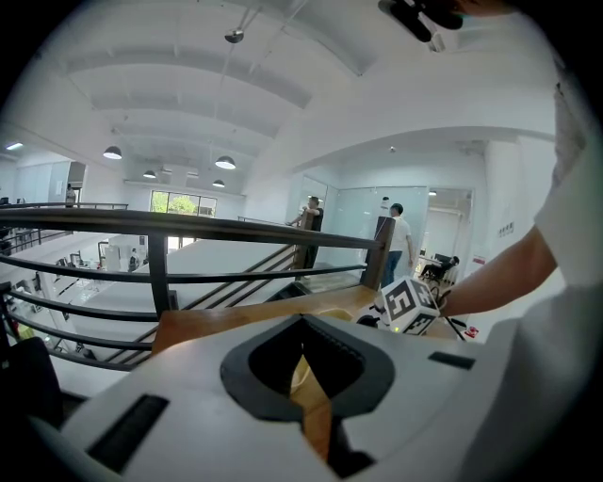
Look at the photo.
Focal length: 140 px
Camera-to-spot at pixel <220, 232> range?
~0.5 m.
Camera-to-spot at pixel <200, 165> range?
~4.5 m.
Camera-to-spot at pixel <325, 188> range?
~4.0 m.
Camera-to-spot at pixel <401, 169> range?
~2.6 m.
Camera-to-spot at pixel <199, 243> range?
~1.7 m.
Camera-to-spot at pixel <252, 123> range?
~3.1 m.
